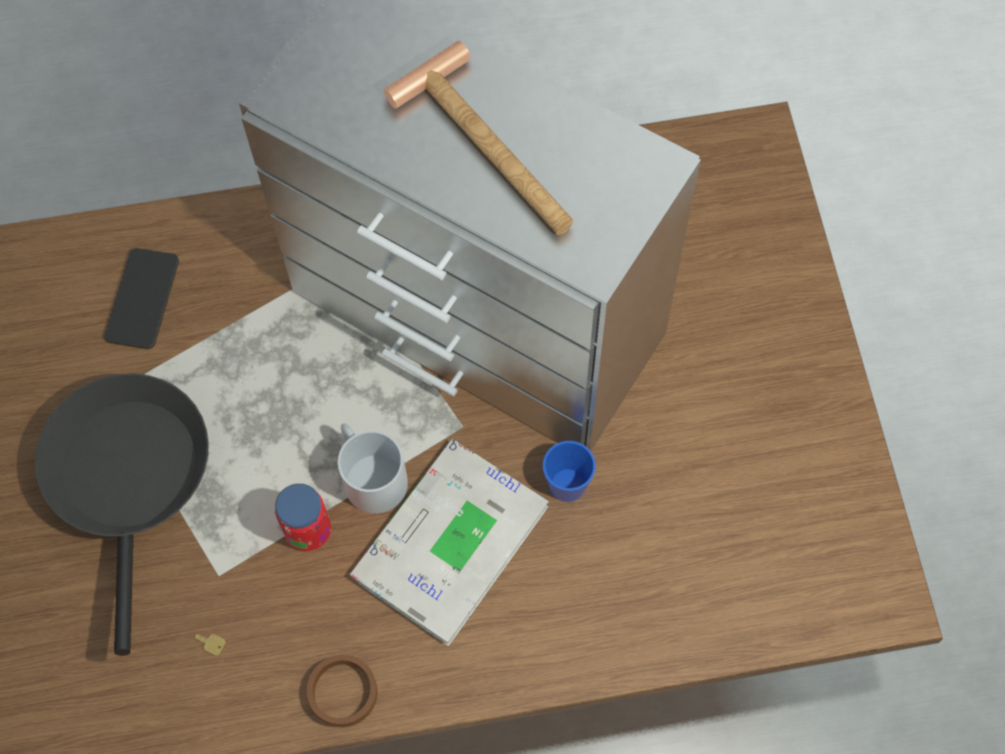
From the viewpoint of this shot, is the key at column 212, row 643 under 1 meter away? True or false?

false

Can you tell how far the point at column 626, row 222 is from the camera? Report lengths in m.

1.82

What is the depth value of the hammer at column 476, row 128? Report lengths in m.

1.84

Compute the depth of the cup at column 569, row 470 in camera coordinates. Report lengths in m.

2.21

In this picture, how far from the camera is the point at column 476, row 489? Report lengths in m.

2.18

